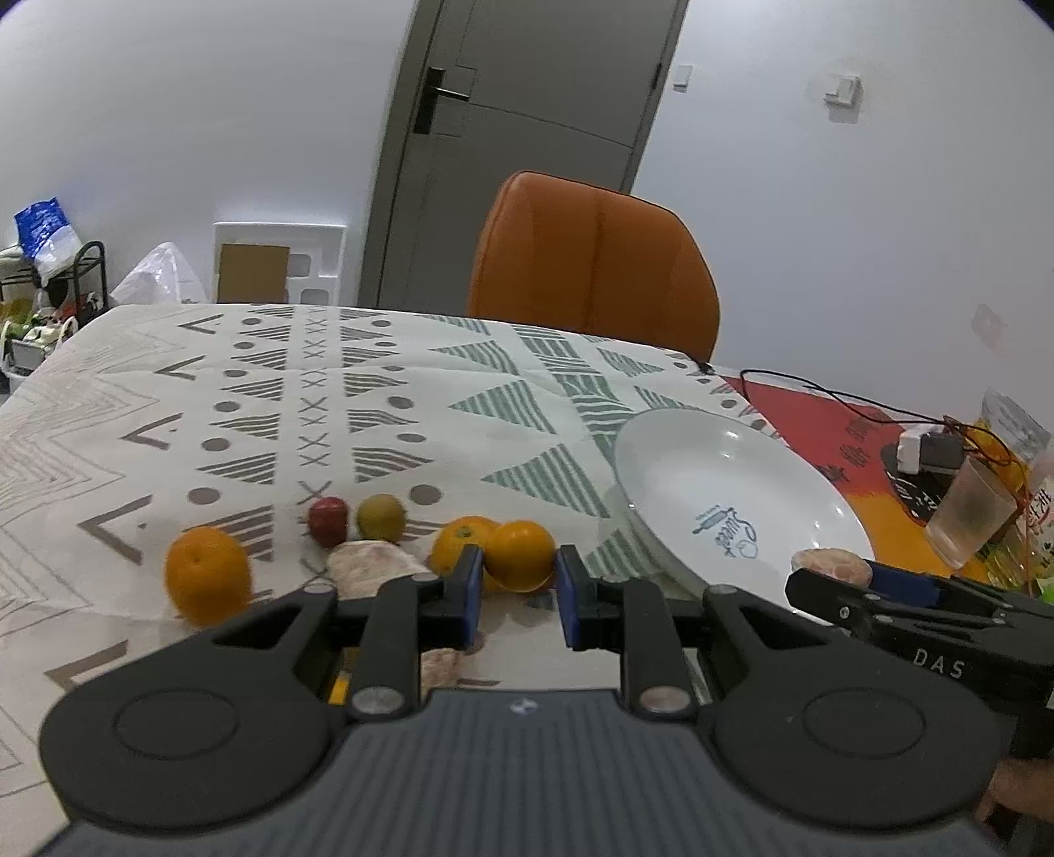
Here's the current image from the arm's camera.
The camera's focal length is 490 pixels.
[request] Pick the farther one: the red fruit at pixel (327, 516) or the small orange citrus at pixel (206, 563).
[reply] The red fruit.
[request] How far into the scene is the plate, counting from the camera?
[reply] 34.0 centimeters.
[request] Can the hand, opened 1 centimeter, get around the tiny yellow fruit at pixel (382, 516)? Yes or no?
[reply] No.
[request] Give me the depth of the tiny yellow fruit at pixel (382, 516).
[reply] 23.0 centimeters.
